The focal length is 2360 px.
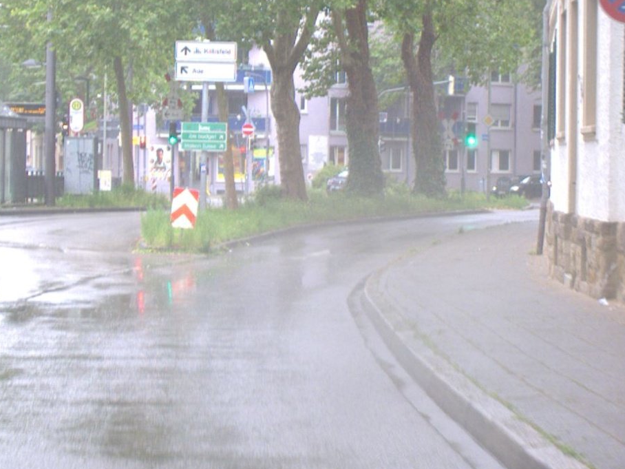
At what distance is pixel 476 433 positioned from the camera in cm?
1285

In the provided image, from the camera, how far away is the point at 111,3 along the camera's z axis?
54403 mm

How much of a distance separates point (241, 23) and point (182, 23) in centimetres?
141

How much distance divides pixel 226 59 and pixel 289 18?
14.9ft

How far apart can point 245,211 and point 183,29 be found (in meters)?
4.59

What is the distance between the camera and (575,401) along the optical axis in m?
12.8

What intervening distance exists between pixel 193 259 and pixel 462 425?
39.2 meters

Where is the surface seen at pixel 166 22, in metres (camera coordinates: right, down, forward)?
(-3.41, -4.95, 55.34)

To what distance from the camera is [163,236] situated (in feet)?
157

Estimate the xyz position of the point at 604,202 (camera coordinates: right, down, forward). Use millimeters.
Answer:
(3238, -353, 26405)

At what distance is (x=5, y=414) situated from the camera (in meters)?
13.0

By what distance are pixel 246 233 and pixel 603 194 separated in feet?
76.4

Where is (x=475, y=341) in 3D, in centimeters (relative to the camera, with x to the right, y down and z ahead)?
(119, 77, 1732)

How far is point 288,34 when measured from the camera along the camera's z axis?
63871 mm

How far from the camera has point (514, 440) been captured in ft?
39.5

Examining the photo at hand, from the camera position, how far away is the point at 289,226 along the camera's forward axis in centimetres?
5417

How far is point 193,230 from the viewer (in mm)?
52186
